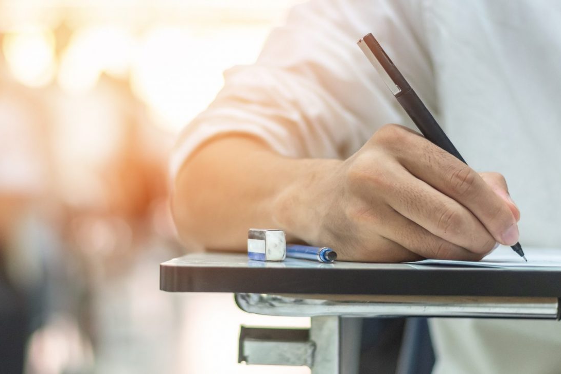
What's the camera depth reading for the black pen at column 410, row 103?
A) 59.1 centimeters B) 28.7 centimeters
A)

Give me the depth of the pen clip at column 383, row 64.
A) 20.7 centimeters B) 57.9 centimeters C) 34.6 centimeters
B)

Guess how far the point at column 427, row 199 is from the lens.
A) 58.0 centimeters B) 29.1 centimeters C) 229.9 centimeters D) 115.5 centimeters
A)

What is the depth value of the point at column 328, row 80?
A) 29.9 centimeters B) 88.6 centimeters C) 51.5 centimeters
B)

